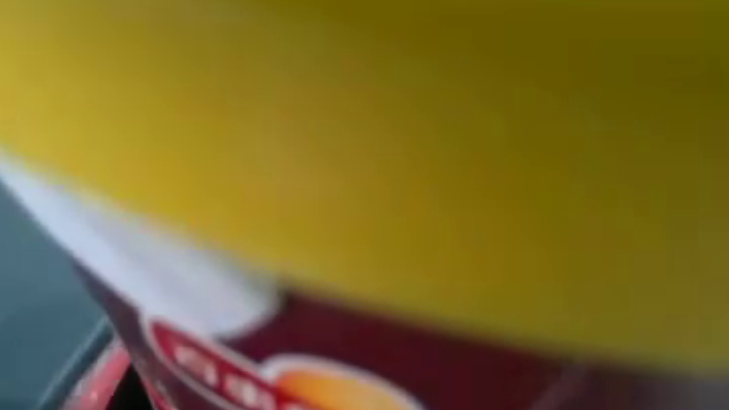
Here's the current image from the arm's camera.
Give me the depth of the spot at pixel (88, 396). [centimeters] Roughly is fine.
26
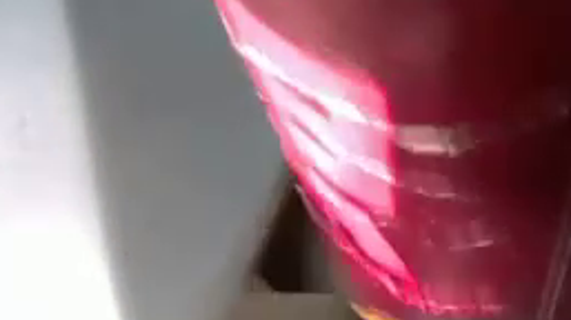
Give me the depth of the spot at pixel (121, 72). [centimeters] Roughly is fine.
25
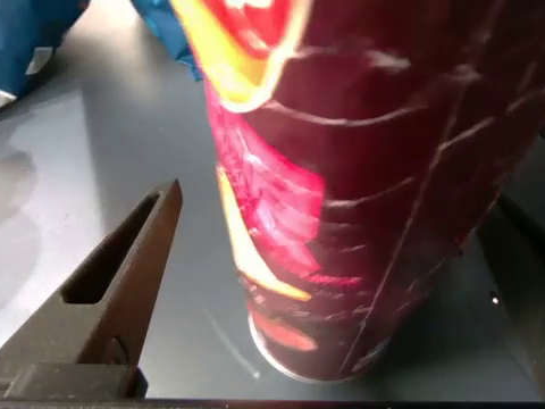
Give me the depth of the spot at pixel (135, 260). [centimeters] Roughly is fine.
9
